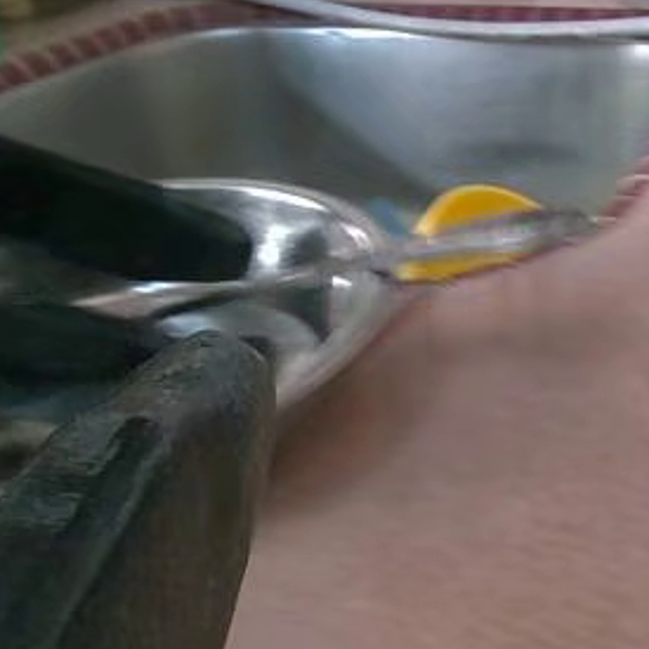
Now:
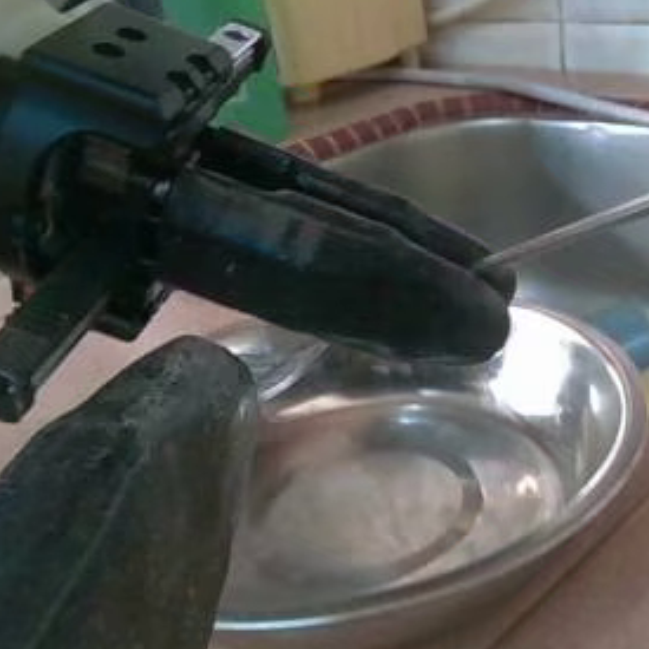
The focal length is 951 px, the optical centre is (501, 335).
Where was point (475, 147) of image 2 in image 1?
[211, 59]
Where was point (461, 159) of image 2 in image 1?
[197, 72]
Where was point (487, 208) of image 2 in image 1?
[230, 122]
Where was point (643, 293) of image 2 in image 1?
[396, 197]
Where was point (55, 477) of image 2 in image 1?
on the gripper
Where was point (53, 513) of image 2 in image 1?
on the gripper
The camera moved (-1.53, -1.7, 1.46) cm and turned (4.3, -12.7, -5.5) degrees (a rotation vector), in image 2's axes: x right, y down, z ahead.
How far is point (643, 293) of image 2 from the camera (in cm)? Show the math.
In image 1: (396, 197)
Lens distortion: small
Without the rotation = (396, 197) rotated by (-4.3, 12.7, 5.5) degrees = (618, 270)
Disparity in x = 618 - 643 = -25 px
Pixels from centre = 618 - 501 = 117 px
Depth = (focal length * move right - pixels from centre * move ahead) / disparity = (951 * (-1.53) - 117 * 1.46) / (-25) = (-1455.03 - 170.82) / (-25) = -1625.85 / (-25) = 65.0 cm
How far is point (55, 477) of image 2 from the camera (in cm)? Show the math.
In image 1: it moves with the camera, so can't triangulate
Depth by eye ~ 6.8 cm
